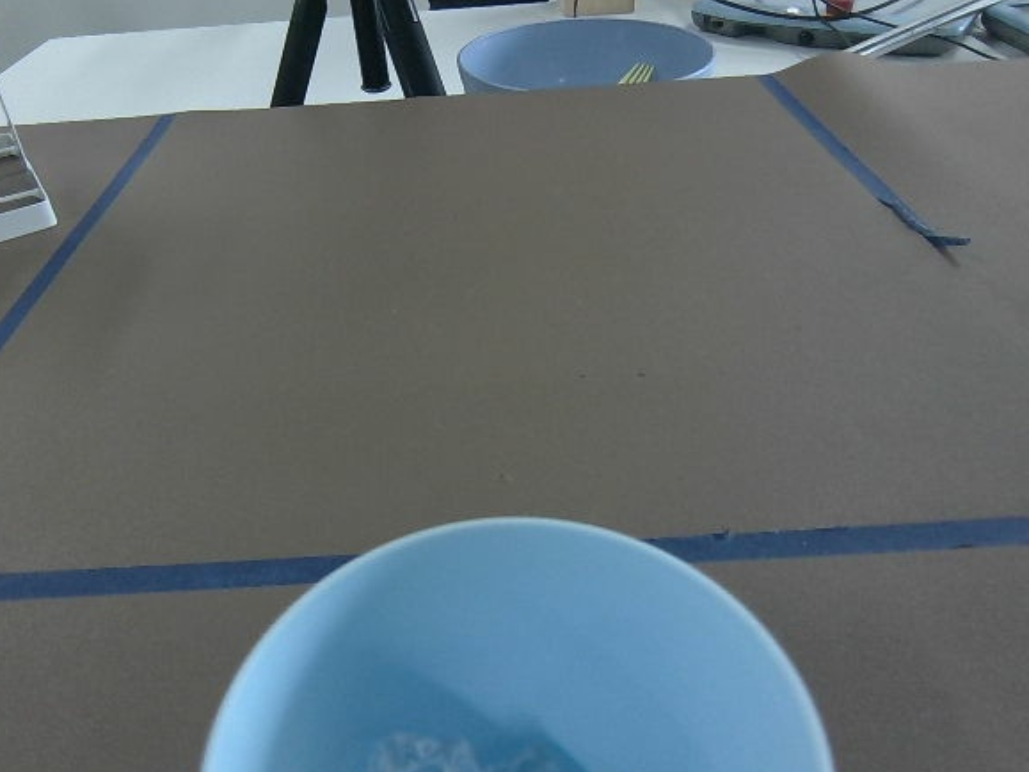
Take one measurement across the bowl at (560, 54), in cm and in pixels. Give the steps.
Real size ≈ 19.2 cm
Edge pixels: (459, 60), (707, 44)
Apparent size = √((707 - 459)² + (60 - 44)²) = 249 px
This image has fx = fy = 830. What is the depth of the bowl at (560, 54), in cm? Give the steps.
Distance from the camera = focal length × real size / apparent size = 830 × 19.2 / 249 = 64.0 cm
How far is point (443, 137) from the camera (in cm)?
49.3
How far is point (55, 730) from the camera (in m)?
0.20
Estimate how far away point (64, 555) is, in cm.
24.6
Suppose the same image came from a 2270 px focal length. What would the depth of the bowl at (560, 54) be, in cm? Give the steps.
Distance from the camera = focal length × real size / apparent size = 2270 × 19.2 / 249 = 175.0 cm
